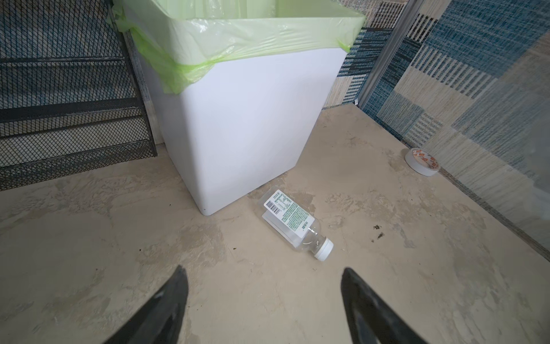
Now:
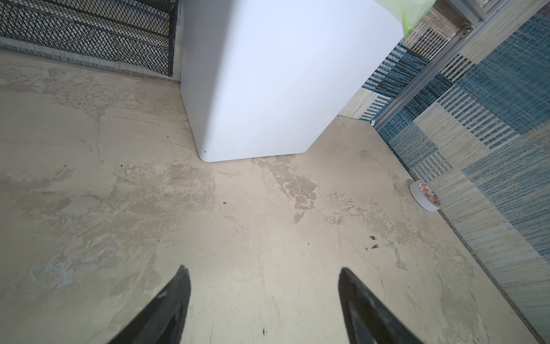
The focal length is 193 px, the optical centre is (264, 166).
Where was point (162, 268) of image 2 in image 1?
[198, 329]
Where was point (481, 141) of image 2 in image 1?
[462, 93]
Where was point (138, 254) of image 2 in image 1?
hidden
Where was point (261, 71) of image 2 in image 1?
[229, 140]
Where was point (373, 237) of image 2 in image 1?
[377, 227]
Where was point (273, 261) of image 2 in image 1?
[289, 286]
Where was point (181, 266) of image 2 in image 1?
[213, 321]
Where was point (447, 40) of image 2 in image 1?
[403, 5]
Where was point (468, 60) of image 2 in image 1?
[430, 17]
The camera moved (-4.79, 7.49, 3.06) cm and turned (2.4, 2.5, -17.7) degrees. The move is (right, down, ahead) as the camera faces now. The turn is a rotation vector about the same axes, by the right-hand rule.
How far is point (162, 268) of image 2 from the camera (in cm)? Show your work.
Same point in image 1: (198, 329)
Lens distortion: small, but non-square pixels can throw off triangulation
Depth ~ 23.4 cm
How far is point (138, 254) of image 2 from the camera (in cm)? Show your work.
Same point in image 1: hidden, so can't triangulate
Depth ~ 23.2 cm
